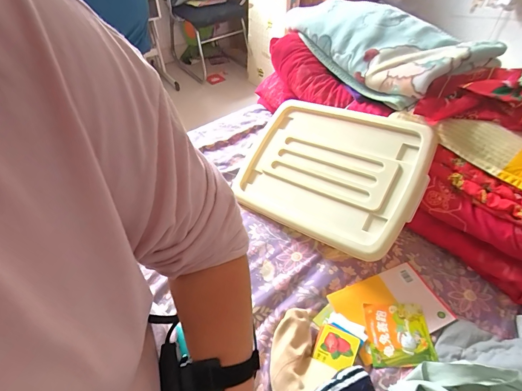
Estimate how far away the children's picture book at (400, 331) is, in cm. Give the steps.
Edge pixels: (365, 345), (433, 345)
True size: about 15.0 cm
Apparent size = 433 - 365 = 68 px
Focal length: about 320 px
Distance from the camera = focal length * true size / apparent size = 320 * 15.0 / 68 = 70.6 cm
